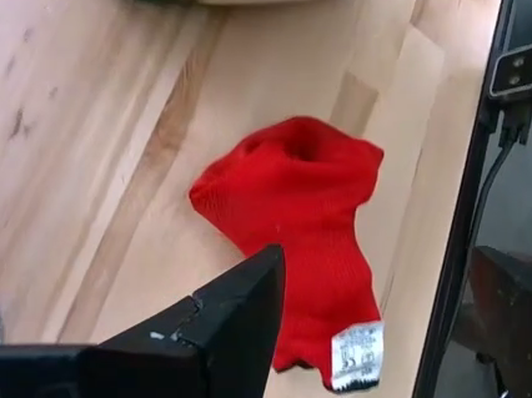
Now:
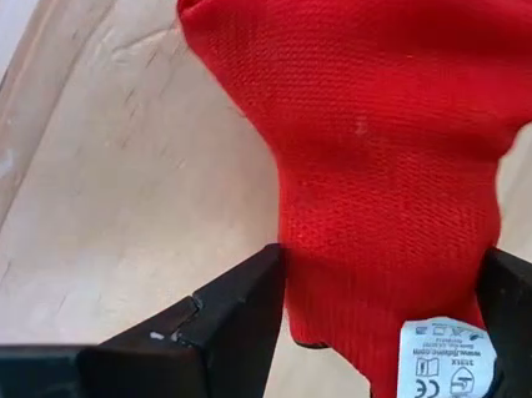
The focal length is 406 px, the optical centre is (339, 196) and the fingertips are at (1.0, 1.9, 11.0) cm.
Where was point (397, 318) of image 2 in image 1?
[328, 334]
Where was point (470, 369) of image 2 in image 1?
[371, 349]
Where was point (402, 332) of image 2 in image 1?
[332, 341]
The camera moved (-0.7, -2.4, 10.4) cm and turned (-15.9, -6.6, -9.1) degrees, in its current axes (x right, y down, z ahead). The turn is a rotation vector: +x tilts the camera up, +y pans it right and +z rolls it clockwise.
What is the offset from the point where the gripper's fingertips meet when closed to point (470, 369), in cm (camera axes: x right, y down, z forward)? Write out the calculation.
Same point in image 1: (371, 349)
Lens distortion: small
Without the rotation = (371, 349) rotated by (15.9, 6.6, 9.1) degrees = (400, 238)
Parallax in y = 238 − 369 = -131 px
Pixels from centre = 238 − 196 = 42 px
Depth = (focal length × move down − pixels from centre × move ahead) ÷ parallax = (406 × (-2.4) − 42 × 10.4) ÷ (-131) = (-974.4 − 436.8) ÷ (-131) = -1411.2 ÷ (-131) = 10.8 cm
Right of the camera = (x − centre x) × depth ÷ focal length = (470 − 339) × 10.8 ÷ 406 = 3.5 cm
Down from the camera = (y − centre y) × depth ÷ focal length = (369 − 196) × 10.8 ÷ 406 = 4.6 cm
Offset = (right, down, depth) − fingertips = (3.5, 4.6, 10.8) − (1.0, 1.9, 11.0) = (2.5, 2.7, -0.2) cm
Would the fingertips close on that exact spot? no
